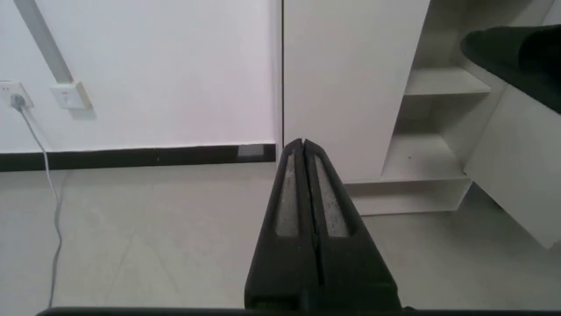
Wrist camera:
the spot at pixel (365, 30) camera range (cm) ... 43.1
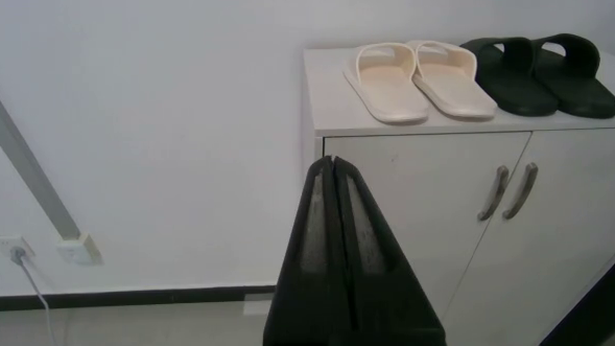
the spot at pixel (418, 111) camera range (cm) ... 33.0
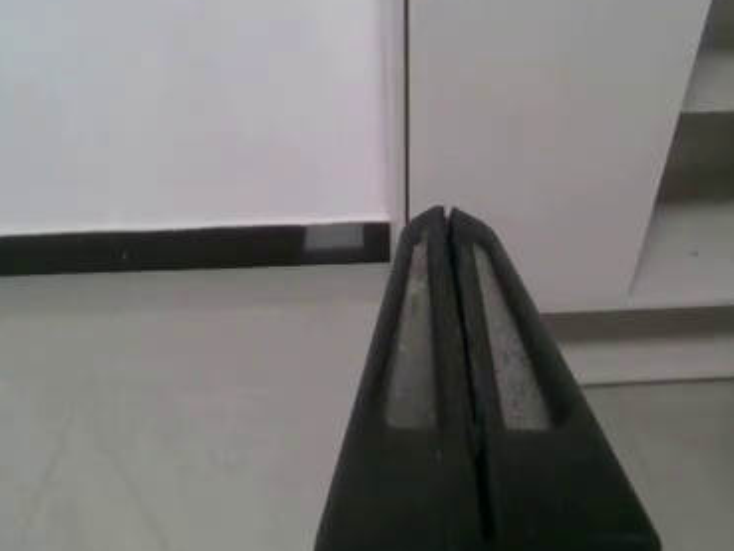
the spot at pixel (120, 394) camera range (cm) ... 72.0
